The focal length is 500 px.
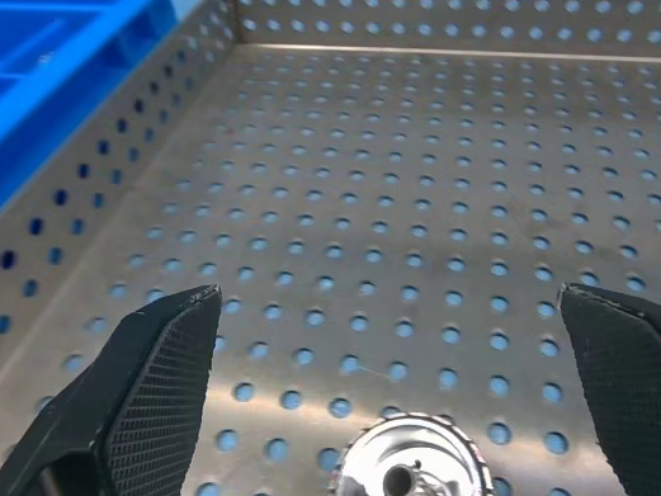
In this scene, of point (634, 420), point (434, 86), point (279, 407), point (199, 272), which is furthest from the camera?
point (434, 86)

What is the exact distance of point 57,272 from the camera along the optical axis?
21.7 cm

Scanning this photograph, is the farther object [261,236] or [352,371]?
[261,236]

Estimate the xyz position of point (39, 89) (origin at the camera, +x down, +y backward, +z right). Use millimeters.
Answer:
(-70, -221, -129)

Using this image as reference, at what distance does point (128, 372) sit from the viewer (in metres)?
0.07

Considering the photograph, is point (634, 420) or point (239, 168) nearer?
point (634, 420)

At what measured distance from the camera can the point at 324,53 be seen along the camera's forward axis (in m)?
0.34

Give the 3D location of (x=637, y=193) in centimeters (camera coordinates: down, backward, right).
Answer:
(-2.5, -23.1, 14.3)

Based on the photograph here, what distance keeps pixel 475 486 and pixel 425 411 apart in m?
0.03

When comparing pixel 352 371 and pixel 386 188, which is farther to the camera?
pixel 386 188

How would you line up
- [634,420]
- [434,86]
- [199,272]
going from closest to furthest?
[634,420]
[199,272]
[434,86]

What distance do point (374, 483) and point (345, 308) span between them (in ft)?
0.23

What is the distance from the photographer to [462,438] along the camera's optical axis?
15.5cm

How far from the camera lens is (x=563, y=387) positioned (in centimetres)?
17.1

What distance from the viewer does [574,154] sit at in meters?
0.25

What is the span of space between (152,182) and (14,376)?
0.11 m

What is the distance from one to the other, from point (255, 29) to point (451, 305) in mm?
248

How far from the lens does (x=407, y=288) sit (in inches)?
8.12

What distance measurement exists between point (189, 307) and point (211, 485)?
3.85 inches

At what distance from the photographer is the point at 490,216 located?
228 mm

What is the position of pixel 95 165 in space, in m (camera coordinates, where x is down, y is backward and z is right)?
(-0.039, -0.237, -0.111)

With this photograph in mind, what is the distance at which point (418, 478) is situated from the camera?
14.8 centimetres

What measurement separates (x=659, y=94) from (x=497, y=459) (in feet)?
0.80
